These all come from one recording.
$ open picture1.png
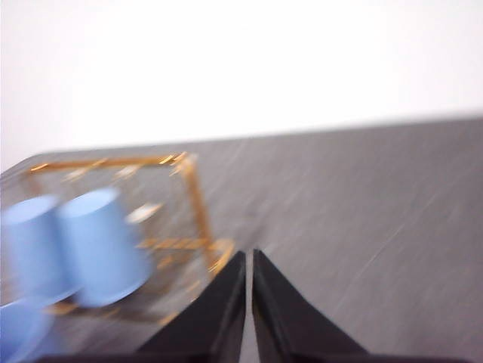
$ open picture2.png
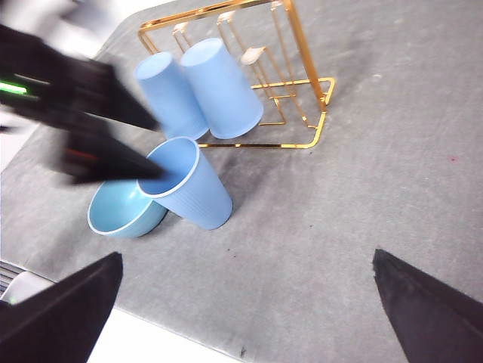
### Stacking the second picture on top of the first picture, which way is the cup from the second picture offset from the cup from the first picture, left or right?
Right.

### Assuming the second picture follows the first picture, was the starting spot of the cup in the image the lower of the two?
Yes.

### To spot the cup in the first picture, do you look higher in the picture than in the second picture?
No.

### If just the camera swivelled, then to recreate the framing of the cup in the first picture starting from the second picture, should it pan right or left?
Right.

